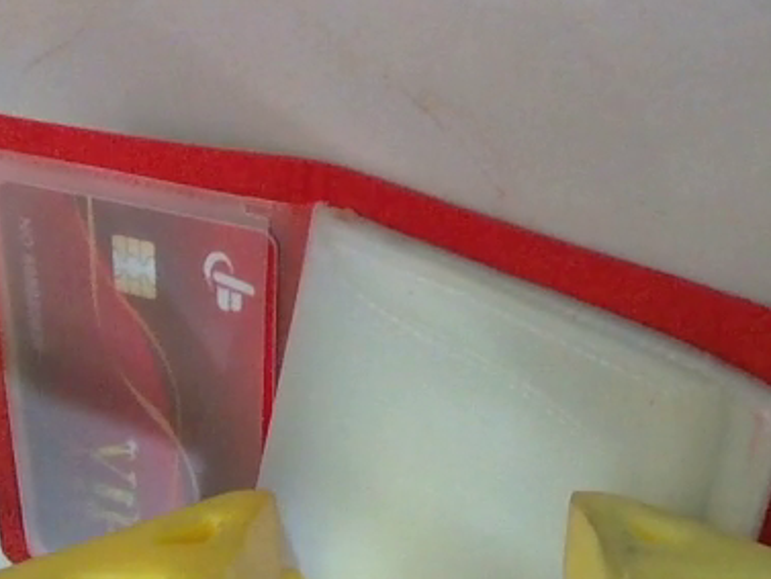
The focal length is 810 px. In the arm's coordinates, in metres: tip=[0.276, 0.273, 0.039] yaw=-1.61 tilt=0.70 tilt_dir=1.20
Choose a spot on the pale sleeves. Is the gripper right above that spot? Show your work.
Pale sleeves: pixel (479, 447)
Where the gripper would land: (531, 448)
Error right in the image ≈ -0.009 m
Error up in the image ≈ -0.002 m
Image right, in the arm's axes = (cos(yaw), sin(yaw)) = (cos(-1.61), sin(-1.61)) = (-0.039, -0.999)
Image up, in the arm's axes = (-sin(yaw), cos(yaw)) = (0.999, -0.039)
Move = error right × image right + error up × image up = -0.009 × (-0.039, -0.999) + (-0.002) × (0.999, -0.039) = (-0.002, 0.009) m
New position = tip + move = (0.276, 0.273) + (-0.002, 0.009) = (0.274, 0.282) m
Length of the move = √((-0.002)² + 0.009²) = 0.009 m
Lined up (within 0.02 m)? 0.009 < 0.02, so yes
